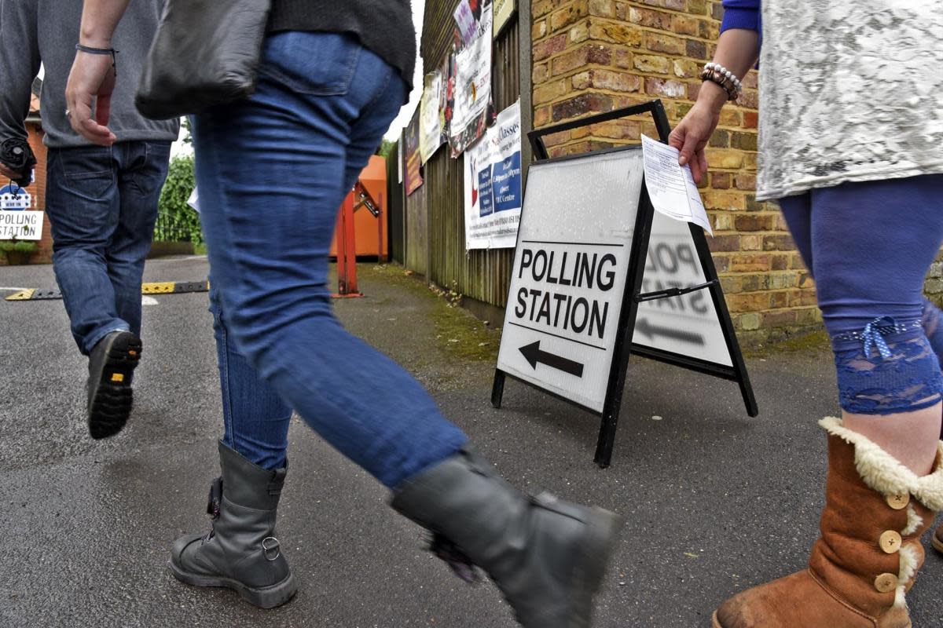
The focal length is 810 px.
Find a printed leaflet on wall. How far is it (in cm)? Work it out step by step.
Pixel: (493, 184)
Edge pixels: (486, 248), (506, 108)
Apparent size = √((506 - 486)² + (248 - 108)²) = 141 px
Physical size ≈ 70.0 cm
Depth = focal length × physical size / apparent size = 810 × 70.0 / 141 = 402.1 cm
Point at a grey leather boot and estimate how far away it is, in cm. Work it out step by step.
Pixel: (240, 536)
Edge pixels: (237, 593), (241, 457)
Apparent size = √((241 - 237)² + (593 - 457)²) = 136 px
Physical size ≈ 27.5 cm
Depth = focal length × physical size / apparent size = 810 × 27.5 / 136 = 163.8 cm
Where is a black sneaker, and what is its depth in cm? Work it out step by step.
Pixel: (111, 382)
Edge pixels: (102, 438), (121, 331)
Apparent size = √((121 - 102)² + (438 - 331)²) = 109 px
Physical size ≈ 28.6 cm
Depth = focal length × physical size / apparent size = 810 × 28.6 / 109 = 212.5 cm
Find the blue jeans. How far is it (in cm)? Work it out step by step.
Pixel: (291, 239)
Edge pixels: (269, 39), (386, 484)
Apparent size = √((386 - 269)² + (484 - 39)²) = 460 px
Physical size ≈ 72.0 cm
Depth = focal length × physical size / apparent size = 810 × 72.0 / 460 = 126.8 cm
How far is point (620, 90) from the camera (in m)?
3.218
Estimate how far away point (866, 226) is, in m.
1.371
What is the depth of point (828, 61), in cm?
138.7
